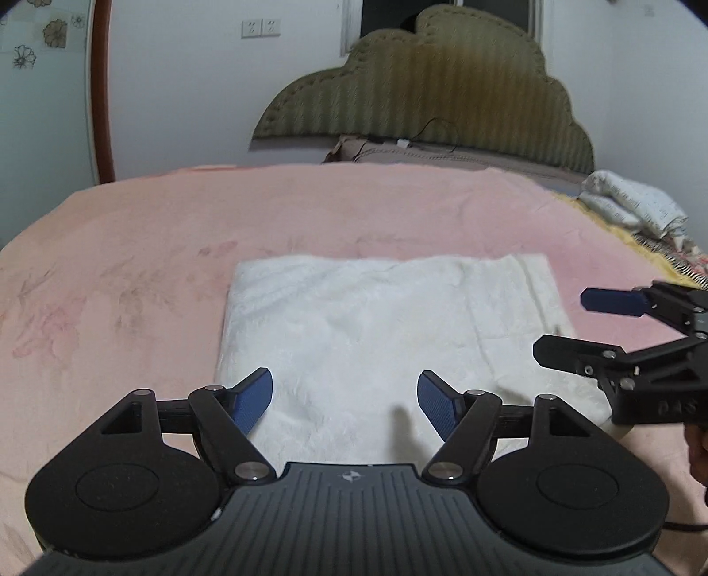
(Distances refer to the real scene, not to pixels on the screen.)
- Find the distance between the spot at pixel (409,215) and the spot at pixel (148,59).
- 150.8 centimeters
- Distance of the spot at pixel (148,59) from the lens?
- 99.6 centimeters
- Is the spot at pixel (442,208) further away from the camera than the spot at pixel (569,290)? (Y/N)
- Y
